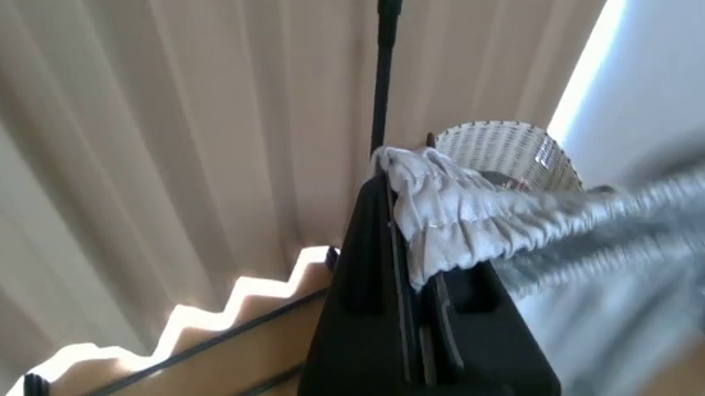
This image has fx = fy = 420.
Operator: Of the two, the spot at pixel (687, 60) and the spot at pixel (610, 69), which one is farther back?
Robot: the spot at pixel (610, 69)
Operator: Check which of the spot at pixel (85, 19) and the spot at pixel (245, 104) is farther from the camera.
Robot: the spot at pixel (245, 104)
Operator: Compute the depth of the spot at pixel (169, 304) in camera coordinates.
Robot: 99.7 cm
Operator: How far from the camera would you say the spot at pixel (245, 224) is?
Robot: 94.3 cm
